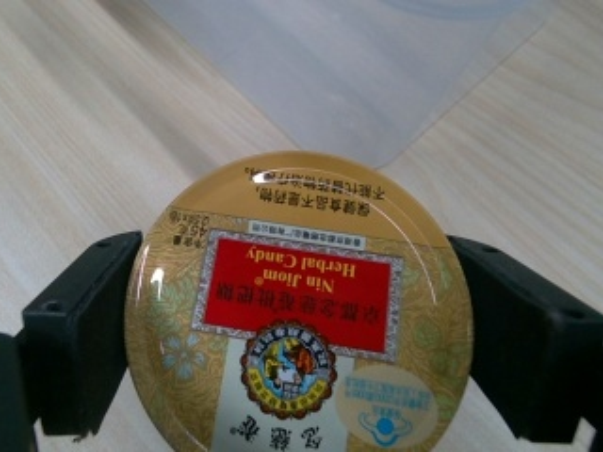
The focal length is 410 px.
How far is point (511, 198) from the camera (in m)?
0.183
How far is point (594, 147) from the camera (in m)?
0.194
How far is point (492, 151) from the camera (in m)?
0.191
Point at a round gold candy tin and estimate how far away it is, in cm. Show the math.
Location: (300, 328)
Edges: (129, 301), (468, 301)
Size in the image = 468 − 129 = 339 px
Physical size ≈ 6.3 cm
Distance = focal length × physical size / size in the image = 410 × 6.3 / 339 = 7.6 cm
